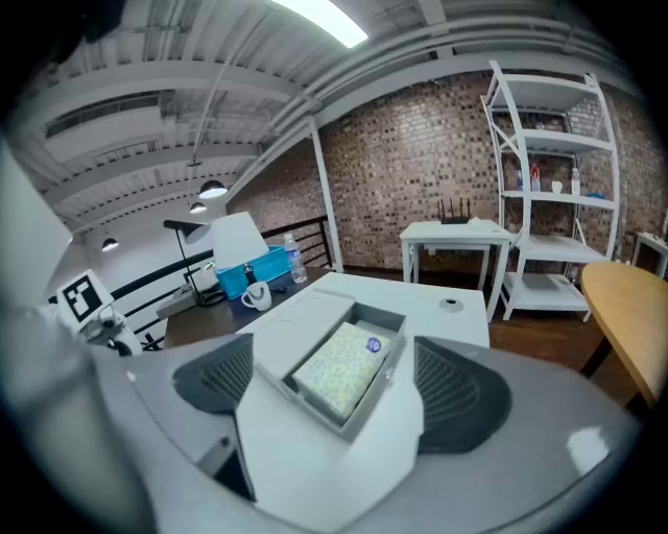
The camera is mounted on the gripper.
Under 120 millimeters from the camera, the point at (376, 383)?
no
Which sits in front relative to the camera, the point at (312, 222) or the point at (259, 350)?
the point at (259, 350)
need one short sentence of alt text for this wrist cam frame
A robot gripper hovers over a white table where a patterned soft pack sits in a grey box, with a brick wall and white shelves behind.
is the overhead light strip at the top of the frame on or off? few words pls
on, glowing white
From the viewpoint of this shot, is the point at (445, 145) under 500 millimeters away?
no
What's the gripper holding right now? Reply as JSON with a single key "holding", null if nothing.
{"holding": null}
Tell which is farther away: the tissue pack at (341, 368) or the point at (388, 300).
the point at (388, 300)
